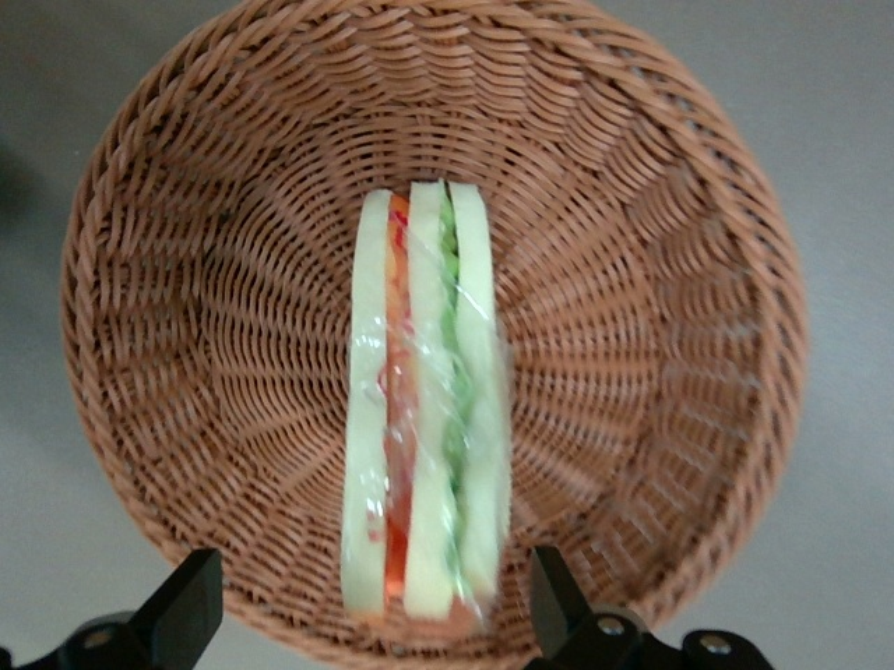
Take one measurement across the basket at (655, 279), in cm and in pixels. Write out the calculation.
Physical size ≈ 29.0 cm
Opposite edges: (63, 335), (806, 335)
Size in pixels = 806 - 63 = 743 px
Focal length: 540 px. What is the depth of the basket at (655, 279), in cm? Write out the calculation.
Distance from the camera = focal length * physical size / size in pixels = 540 * 29.0 / 743 = 21.1 cm
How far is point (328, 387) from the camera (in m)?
0.263
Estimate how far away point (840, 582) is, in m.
0.270
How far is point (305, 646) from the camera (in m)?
0.254
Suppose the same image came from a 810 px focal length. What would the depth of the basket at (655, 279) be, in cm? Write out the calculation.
Distance from the camera = focal length * physical size / size in pixels = 810 * 29.0 / 743 = 31.6 cm
